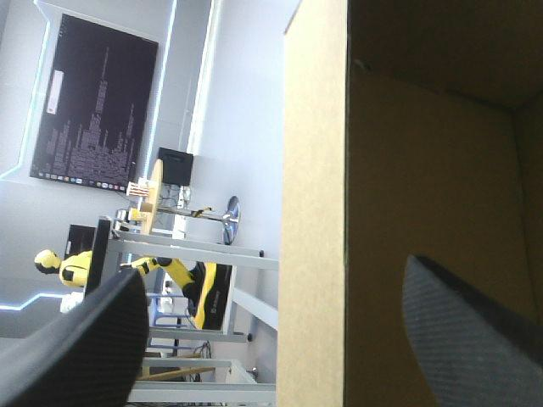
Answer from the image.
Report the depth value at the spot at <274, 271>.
Close to 245 centimeters.
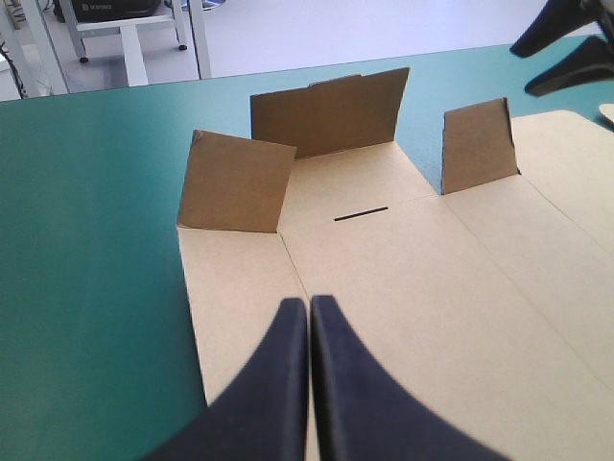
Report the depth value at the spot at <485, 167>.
Close to 52 centimeters.
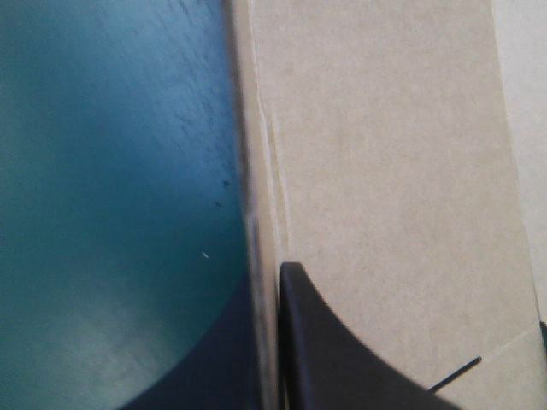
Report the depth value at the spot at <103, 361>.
Close to 25 centimeters.
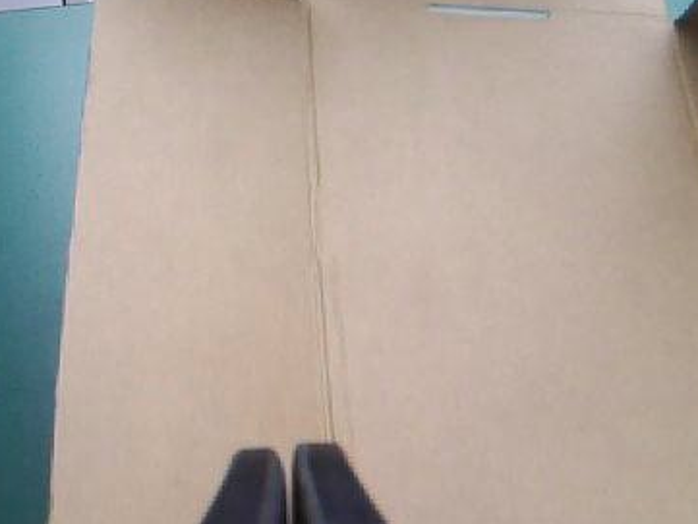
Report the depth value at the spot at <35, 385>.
Close to 42 centimeters.
